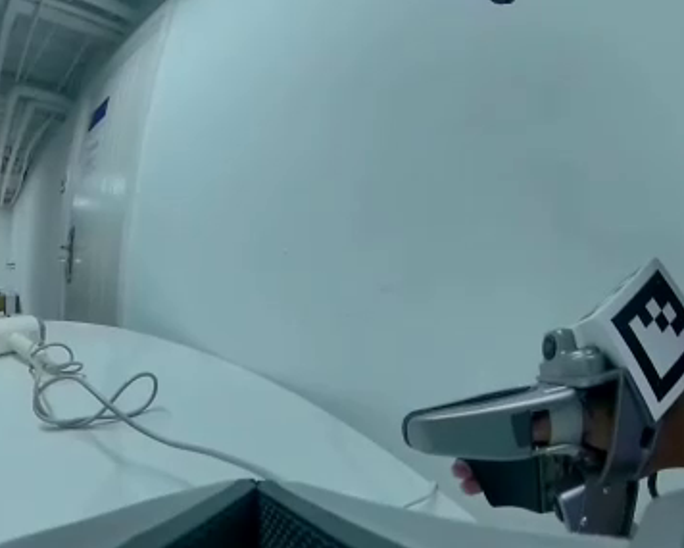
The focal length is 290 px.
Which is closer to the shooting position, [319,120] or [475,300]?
[475,300]

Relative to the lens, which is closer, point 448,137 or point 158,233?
point 448,137

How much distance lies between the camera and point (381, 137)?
49.4cm

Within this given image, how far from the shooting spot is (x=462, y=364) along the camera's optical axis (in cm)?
40.3

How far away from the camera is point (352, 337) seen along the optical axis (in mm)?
475

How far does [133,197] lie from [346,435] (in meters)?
0.99

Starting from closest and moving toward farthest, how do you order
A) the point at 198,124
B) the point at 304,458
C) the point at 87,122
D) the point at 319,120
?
the point at 304,458 → the point at 319,120 → the point at 198,124 → the point at 87,122

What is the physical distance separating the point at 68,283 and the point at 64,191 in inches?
25.22

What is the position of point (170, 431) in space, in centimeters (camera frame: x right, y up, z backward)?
(-19.8, -18.6, -26.9)

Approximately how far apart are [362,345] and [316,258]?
16.9 cm

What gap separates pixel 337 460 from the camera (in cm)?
30.8

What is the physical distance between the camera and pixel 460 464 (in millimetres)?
179

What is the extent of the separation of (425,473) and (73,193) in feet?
6.63

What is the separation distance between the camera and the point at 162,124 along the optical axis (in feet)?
2.63

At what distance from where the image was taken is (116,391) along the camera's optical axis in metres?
0.31

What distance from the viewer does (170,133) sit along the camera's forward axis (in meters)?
0.77

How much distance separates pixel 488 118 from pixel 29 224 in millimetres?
3885

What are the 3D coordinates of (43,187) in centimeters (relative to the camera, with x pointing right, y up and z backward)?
(-256.4, 97.0, -176.3)

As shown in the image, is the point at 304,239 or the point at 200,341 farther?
the point at 200,341

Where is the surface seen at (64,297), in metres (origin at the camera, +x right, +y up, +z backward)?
(-1.633, -0.059, -1.236)

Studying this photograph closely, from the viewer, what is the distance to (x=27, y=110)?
53.61 inches

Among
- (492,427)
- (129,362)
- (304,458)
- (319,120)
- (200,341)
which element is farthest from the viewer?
(200,341)

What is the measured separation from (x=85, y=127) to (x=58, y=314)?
3.969 feet
